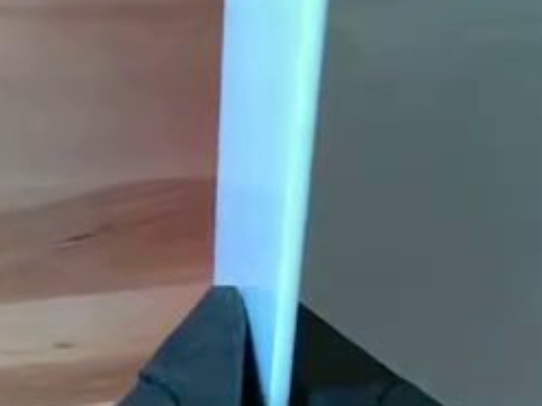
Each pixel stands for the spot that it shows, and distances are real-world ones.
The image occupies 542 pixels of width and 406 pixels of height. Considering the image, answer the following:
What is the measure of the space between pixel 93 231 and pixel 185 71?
74 mm

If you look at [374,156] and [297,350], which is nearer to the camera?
[297,350]

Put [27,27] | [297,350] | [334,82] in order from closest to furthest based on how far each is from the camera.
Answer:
[297,350], [334,82], [27,27]

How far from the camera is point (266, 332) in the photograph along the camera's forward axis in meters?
0.08

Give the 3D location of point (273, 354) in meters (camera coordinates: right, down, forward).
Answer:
(0.000, 0.017, 0.079)

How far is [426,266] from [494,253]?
0.02m

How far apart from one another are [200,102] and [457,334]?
0.431 feet

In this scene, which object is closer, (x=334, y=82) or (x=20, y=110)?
(x=334, y=82)

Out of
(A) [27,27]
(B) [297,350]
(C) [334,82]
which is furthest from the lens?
(A) [27,27]

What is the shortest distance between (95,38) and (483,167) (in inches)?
5.91

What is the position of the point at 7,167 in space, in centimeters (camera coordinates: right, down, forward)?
(-10.0, -1.3, 26.0)

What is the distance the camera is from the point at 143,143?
0.28 meters

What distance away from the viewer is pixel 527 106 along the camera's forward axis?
220 millimetres

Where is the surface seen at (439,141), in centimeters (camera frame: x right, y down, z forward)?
(4.9, -1.8, 21.6)

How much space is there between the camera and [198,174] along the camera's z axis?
287 millimetres

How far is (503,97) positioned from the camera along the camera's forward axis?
0.22 meters

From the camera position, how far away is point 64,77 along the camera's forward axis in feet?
0.87

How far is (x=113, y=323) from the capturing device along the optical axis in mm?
277

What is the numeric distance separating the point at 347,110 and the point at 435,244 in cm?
5.1

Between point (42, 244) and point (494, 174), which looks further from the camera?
point (42, 244)

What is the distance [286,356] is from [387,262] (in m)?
0.15

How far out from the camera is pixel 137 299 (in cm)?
28.0

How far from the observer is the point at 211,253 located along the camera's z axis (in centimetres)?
29.0
